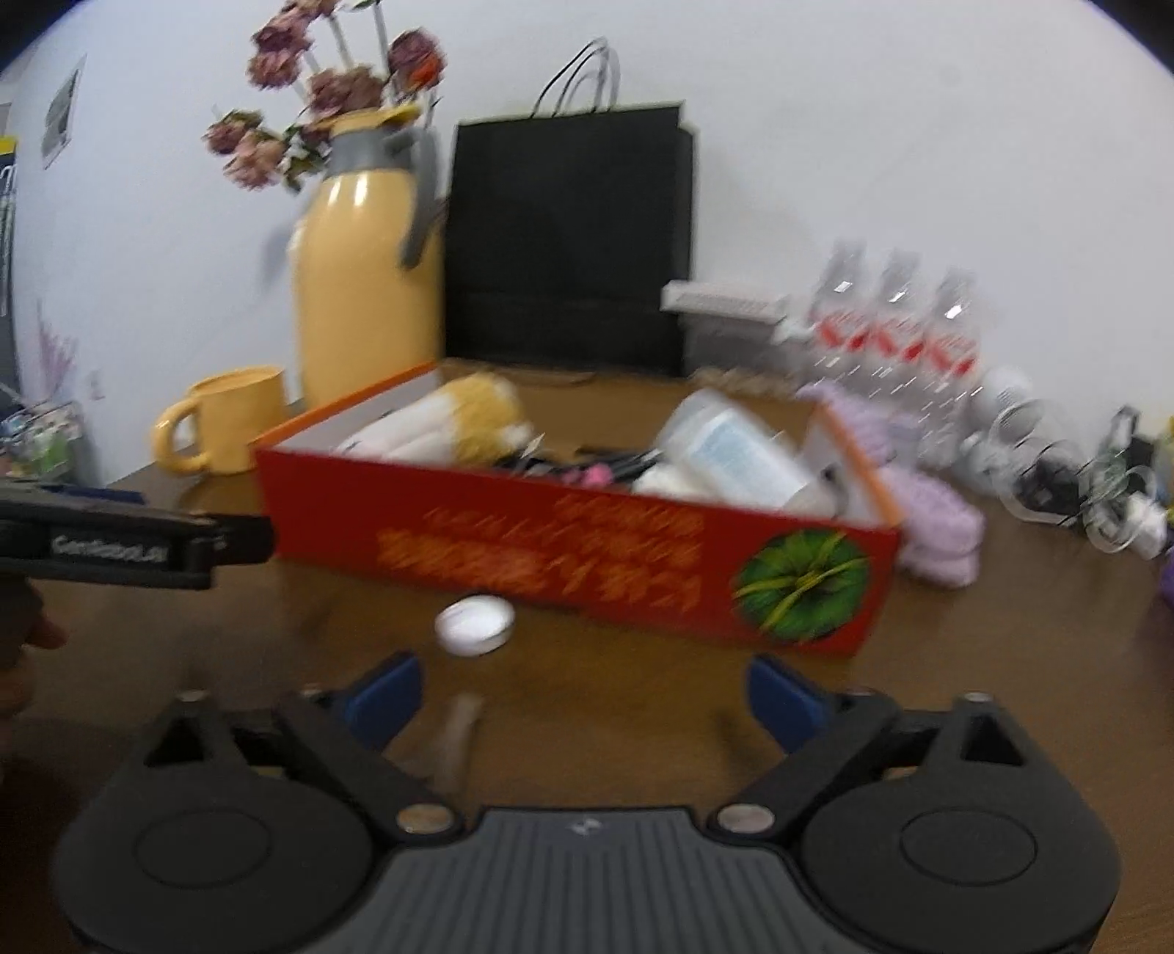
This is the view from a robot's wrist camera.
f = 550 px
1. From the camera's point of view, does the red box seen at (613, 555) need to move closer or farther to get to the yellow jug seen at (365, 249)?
farther
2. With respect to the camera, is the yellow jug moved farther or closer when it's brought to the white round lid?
closer
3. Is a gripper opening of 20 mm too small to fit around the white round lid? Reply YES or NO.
YES
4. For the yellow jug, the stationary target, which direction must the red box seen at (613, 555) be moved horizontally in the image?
left
